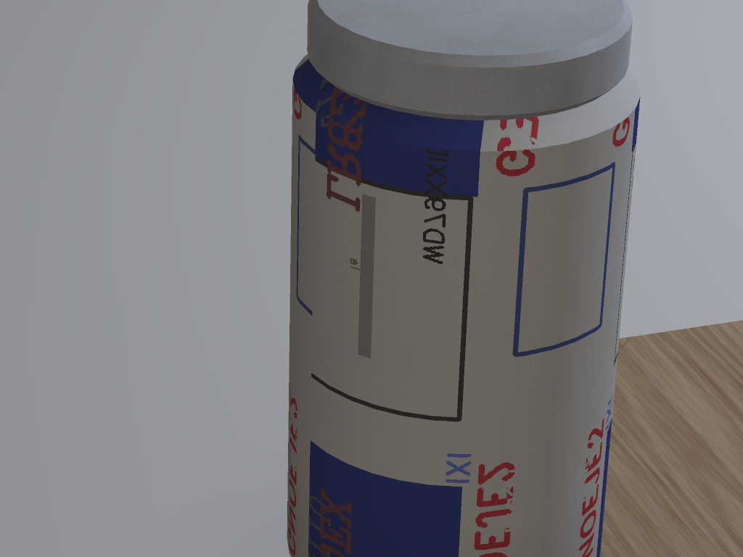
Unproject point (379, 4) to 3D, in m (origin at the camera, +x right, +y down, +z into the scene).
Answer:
(0.002, -0.061, 0.504)

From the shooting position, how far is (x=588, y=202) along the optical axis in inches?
19.66

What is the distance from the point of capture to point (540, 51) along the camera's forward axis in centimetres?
48.1

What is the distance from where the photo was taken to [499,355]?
1.660 feet

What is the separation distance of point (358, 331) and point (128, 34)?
42.5 centimetres

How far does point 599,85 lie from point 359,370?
0.280ft

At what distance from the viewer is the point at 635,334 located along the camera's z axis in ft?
2.269

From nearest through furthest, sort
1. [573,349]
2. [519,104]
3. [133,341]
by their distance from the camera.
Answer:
[519,104], [573,349], [133,341]

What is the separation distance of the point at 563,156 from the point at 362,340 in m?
0.064

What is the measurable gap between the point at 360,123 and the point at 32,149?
33.7cm

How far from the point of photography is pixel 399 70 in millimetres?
482

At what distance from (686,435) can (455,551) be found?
0.130 metres

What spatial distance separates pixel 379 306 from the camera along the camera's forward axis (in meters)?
0.505

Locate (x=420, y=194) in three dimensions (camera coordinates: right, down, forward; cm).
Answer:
(1.1, -1.8, 48.9)

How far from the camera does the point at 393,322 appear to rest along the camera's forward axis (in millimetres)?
505

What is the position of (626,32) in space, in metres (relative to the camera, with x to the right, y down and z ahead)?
(0.057, -0.055, 0.499)

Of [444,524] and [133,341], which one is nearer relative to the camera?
[444,524]

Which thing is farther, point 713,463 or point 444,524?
point 713,463

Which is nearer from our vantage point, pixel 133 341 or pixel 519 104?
pixel 519 104

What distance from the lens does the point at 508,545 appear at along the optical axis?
531mm

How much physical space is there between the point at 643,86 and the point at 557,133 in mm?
395

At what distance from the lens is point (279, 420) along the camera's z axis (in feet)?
2.099

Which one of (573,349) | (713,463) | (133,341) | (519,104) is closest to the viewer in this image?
(519,104)
